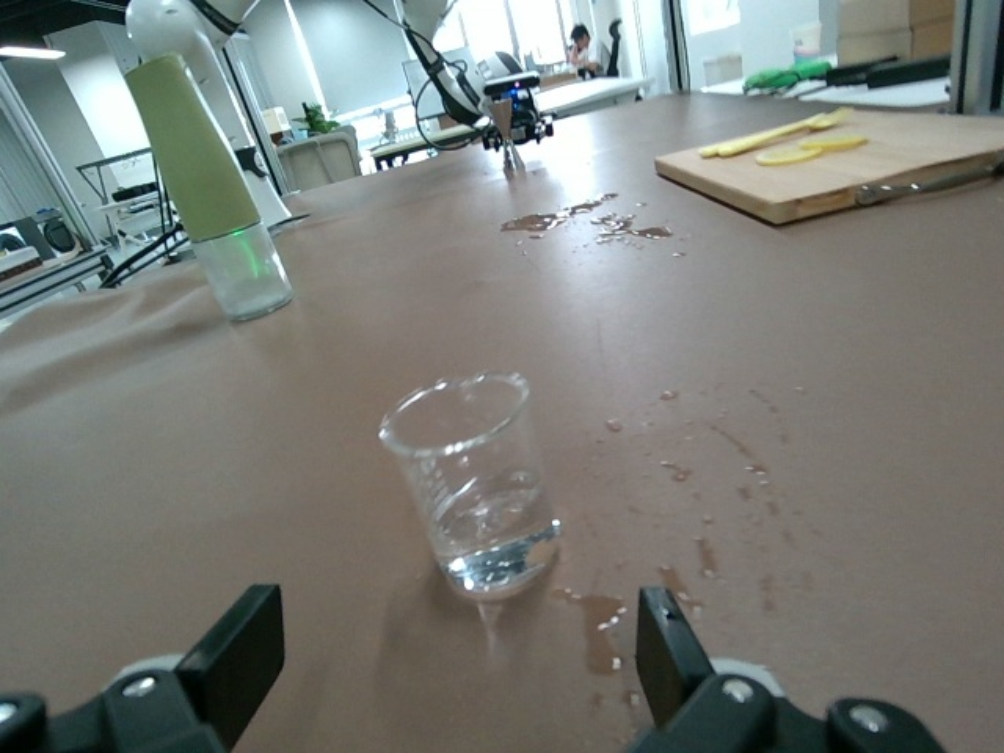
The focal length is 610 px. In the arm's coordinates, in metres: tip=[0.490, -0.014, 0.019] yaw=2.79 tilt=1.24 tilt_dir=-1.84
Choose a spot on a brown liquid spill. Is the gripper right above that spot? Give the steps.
Brown liquid spill: at (601, 611)
Where the gripper would land: (491, 662)
Error right in the image ≈ 0.034 m
Error up in the image ≈ 0.011 m
Image right, in the arm's axes = (cos(yaw), sin(yaw)) = (cos(2.79), sin(2.79)) = (-0.939, 0.344)
Image up, in the arm's axes = (-sin(yaw), cos(yaw)) = (-0.344, -0.939)
Move = error right · image right + error up · image up = 0.034 · (-0.939, 0.344) + 0.011 · (-0.344, -0.939) = (-0.036, 0.001) m
Goal = tip + move = (0.490, -0.014) + (-0.036, 0.001) = (0.454, -0.013) m
Length of the move = √((-0.036)² + 0.001²) = 0.036 m
Lined up (within 0.02 m)? 0.036 ≥ 0.02, so no
